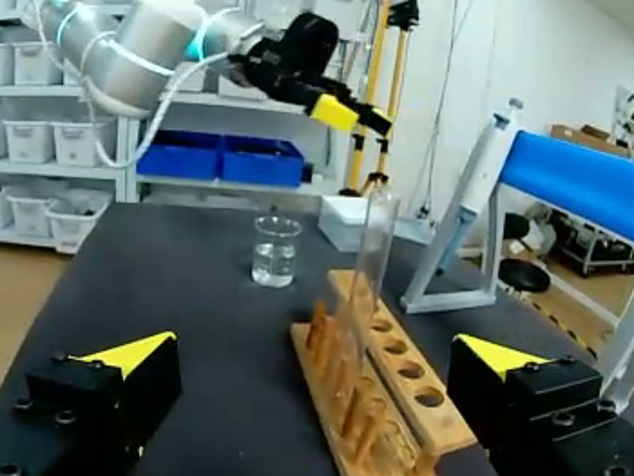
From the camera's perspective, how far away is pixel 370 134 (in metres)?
2.481

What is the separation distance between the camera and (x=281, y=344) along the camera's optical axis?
0.411m

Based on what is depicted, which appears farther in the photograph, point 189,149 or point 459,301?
point 189,149

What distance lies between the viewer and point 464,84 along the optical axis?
2576 millimetres

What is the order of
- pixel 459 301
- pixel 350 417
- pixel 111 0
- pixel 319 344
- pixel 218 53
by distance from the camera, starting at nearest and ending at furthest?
pixel 350 417 < pixel 319 344 < pixel 218 53 < pixel 459 301 < pixel 111 0

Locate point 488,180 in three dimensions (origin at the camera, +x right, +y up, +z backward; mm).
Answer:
(196, 64, -404)

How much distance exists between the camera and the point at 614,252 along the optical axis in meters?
2.737

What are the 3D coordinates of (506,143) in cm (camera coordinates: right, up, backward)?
(21.8, 10.4, -39.1)

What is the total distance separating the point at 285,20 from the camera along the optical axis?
1.668 metres

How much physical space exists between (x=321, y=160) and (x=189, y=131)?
2.927 feet

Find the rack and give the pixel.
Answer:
(374,399)

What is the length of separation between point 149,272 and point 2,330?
1341mm

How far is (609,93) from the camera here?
3.017m

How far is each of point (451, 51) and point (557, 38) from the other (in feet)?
4.212

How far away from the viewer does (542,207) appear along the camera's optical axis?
3.039 m

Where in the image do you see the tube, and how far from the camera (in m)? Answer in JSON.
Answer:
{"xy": [374, 256], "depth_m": 0.248}

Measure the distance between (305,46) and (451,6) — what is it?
2619 millimetres

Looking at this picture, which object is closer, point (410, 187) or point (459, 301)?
point (459, 301)

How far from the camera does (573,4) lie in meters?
2.530
